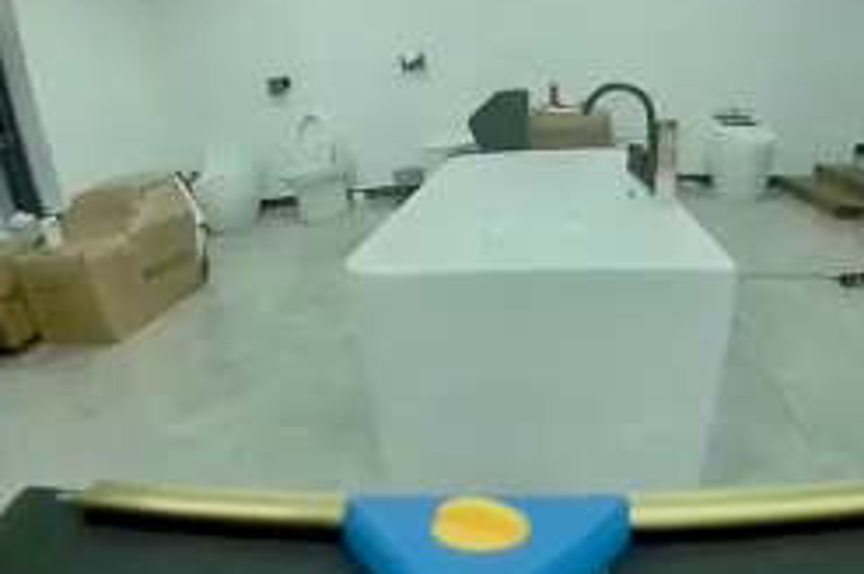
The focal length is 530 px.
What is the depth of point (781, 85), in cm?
341.1
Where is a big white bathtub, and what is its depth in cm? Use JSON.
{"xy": [540, 313], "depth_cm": 96.9}
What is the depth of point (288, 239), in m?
3.532
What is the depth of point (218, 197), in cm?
394.3
